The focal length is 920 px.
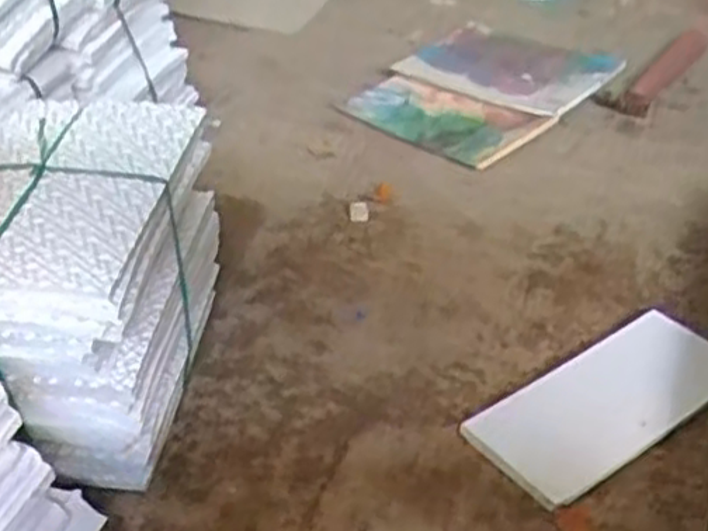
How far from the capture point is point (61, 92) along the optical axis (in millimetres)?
1005

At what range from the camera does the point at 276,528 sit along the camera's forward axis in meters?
0.774

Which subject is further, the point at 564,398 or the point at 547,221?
the point at 547,221

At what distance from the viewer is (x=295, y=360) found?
3.095ft

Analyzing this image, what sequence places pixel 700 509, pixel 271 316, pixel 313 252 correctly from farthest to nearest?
pixel 313 252 → pixel 271 316 → pixel 700 509

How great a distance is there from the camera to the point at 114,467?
2.558 feet

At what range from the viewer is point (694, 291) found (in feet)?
3.295

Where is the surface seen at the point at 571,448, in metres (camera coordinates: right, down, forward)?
(0.193, 0.163, 0.814)

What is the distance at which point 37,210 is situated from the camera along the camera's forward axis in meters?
0.732

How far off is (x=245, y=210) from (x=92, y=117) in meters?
0.344

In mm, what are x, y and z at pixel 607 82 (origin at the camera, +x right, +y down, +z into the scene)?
(393, -284, 1435)

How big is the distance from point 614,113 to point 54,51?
0.791 meters

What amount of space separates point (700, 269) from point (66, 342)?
2.352 ft

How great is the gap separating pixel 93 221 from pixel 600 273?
0.593 meters

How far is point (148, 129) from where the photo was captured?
824 mm

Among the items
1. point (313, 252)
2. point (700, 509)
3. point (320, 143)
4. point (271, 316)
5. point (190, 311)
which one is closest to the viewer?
point (700, 509)

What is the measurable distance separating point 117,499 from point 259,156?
2.038 ft

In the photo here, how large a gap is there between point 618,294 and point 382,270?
0.263 meters

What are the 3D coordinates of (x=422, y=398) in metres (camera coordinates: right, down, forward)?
(0.066, 0.130, 0.892)

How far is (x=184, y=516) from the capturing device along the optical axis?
30.90 inches

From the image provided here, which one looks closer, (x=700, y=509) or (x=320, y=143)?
(x=700, y=509)

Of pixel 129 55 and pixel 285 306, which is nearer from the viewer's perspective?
pixel 285 306

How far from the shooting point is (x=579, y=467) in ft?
2.648
